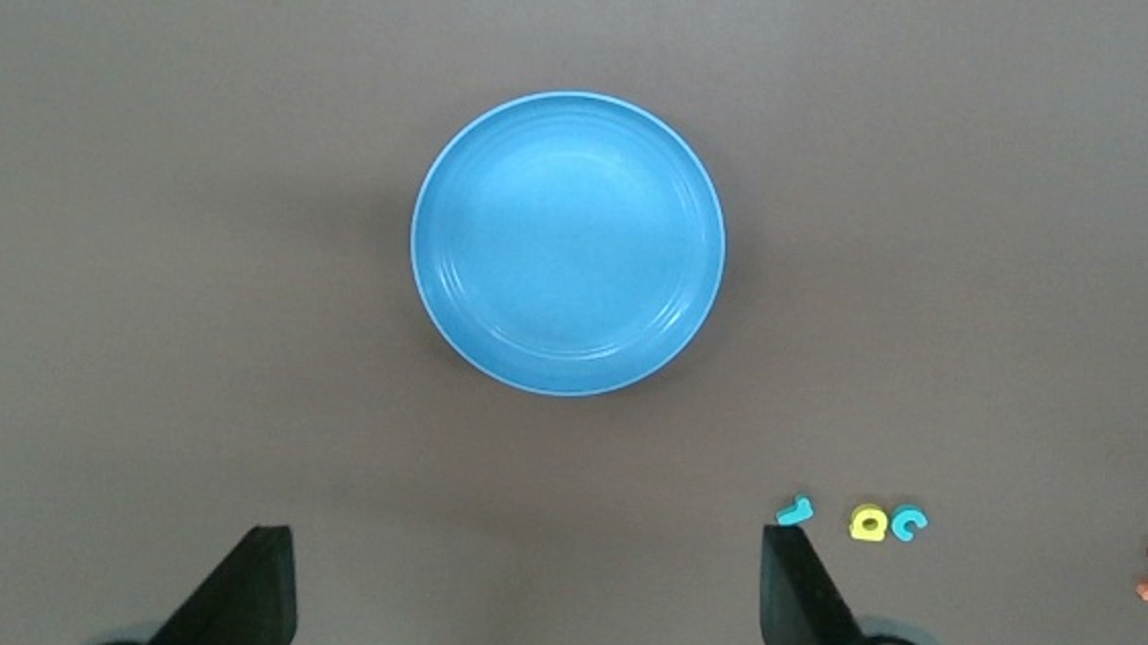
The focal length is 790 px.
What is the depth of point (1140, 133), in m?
0.506
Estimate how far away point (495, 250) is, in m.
0.519
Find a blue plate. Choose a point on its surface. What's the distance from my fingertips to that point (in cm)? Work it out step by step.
Where the fingertips would meet: at (530, 542), depth ≈ 16.4 cm
Blue plate: at (566, 229), depth ≈ 51.7 cm
Ahead = object depth - fingertip depth = 51.7 - 16.4 = 35.3 cm
Right of the fingertips ≈ 0.2 cm
Down from the fingertips ≈ -7.1 cm
Total distance = √(ahead² + right² + down²) = √(35.3² + 0.2² + (-7.1)²) = 36.0 cm
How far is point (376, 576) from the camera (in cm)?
58.3
